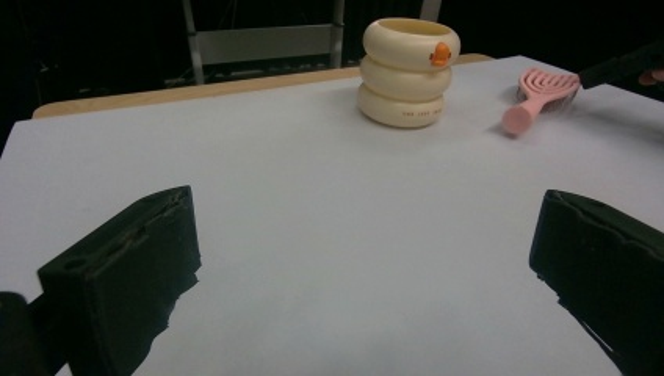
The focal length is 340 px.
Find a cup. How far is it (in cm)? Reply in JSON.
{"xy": [411, 44], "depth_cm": 32.8}
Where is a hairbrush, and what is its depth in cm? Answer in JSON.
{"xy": [547, 88], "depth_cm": 43.5}
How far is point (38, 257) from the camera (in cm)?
21.2
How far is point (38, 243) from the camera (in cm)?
22.1
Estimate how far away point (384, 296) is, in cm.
20.5
